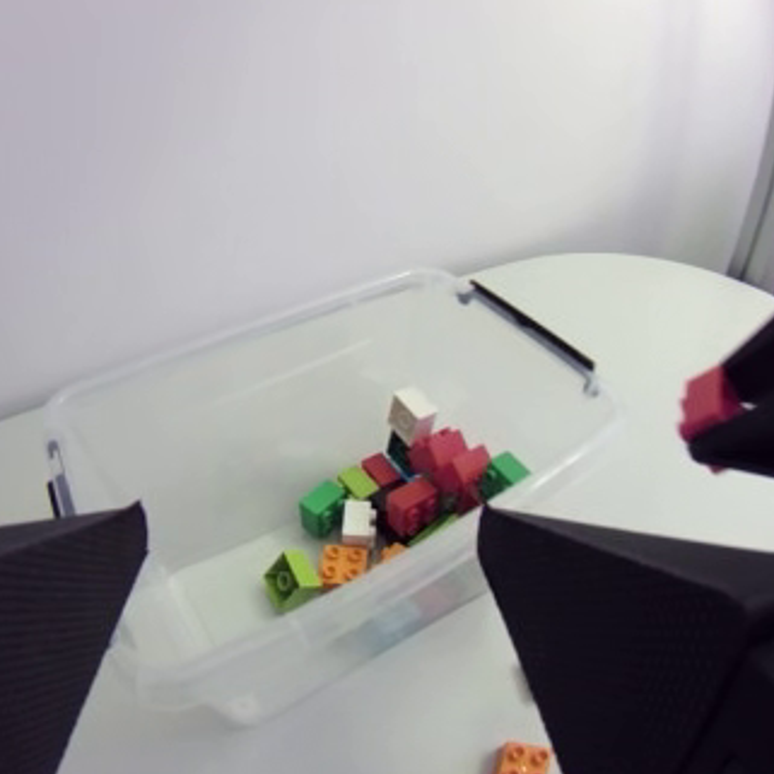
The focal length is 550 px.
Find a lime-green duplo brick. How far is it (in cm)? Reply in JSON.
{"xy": [324, 500], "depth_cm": 40.0}
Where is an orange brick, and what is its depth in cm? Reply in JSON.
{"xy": [522, 767], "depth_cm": 25.0}
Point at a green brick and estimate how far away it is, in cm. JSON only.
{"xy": [292, 584], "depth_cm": 35.8}
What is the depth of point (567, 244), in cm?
81.1
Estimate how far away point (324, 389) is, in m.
0.376
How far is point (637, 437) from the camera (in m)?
0.472
